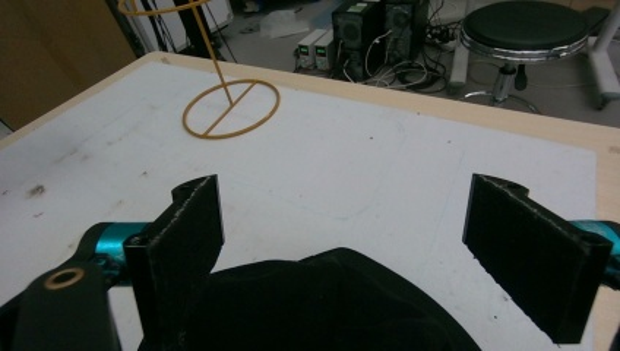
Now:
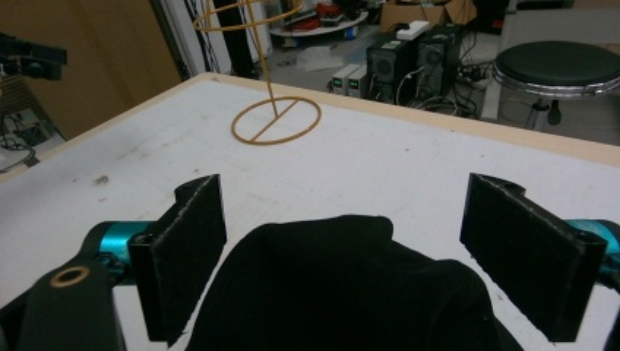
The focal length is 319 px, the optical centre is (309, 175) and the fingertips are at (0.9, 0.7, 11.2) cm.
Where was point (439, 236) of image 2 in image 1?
[405, 237]
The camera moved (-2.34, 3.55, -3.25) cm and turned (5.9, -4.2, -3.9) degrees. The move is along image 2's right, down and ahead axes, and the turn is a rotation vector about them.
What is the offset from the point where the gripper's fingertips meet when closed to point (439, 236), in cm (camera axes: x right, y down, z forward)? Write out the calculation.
Match in image 1: (405, 237)
Lens distortion: small
Without the rotation = (405, 237) rotated by (-5.9, 4.2, 3.9) degrees = (428, 282)
Shift in y = 282 - 236 = 46 px
Pixels from centre = 282 - 175 = 107 px
Depth = (focal length * move down - pixels from centre * move ahead) / shift = (319 * 3.55 - 107 * (-3.25)) / 46 = (1132.45 - (-347.75)) / 46 = 1480.2 / 46 = 32.2 cm
Right of the camera = (x - centre x) * depth / focal length = (439 - 309) * 32.2 / 319 = 13.1 cm
Down from the camera = (y - centre y) * depth / focal length = (236 - 175) * 32.2 / 319 = 6.2 cm
Offset = (right, down, depth) - fingertips = (13.1, 6.2, 32.2) - (0.9, 0.7, 11.2) = (12.2, 5.5, 21.0) cm
Would closing now pinch that exact spot? no
